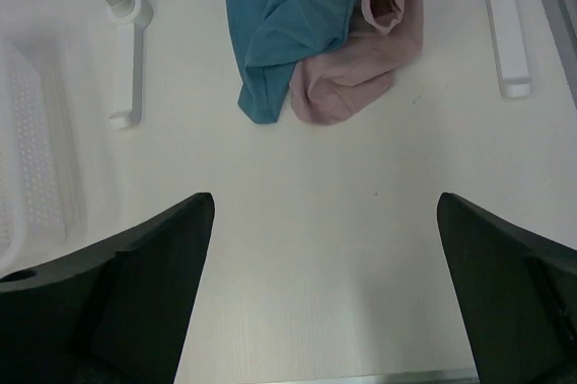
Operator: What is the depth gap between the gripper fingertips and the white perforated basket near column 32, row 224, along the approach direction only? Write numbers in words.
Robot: thirteen centimetres
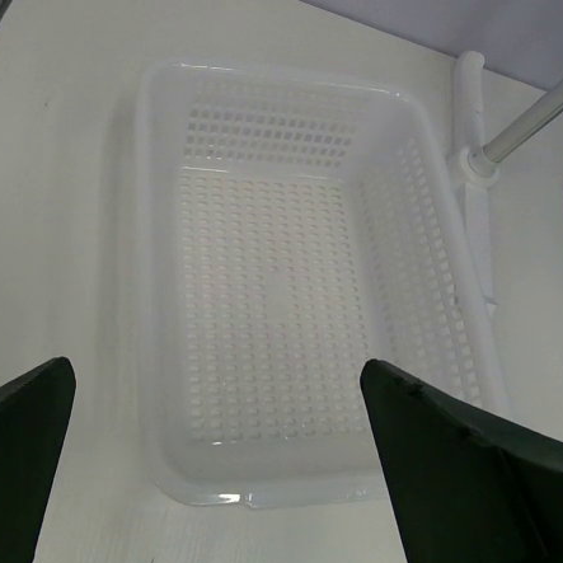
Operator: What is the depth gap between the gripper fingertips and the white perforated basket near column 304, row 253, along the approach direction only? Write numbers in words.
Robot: twenty-seven centimetres
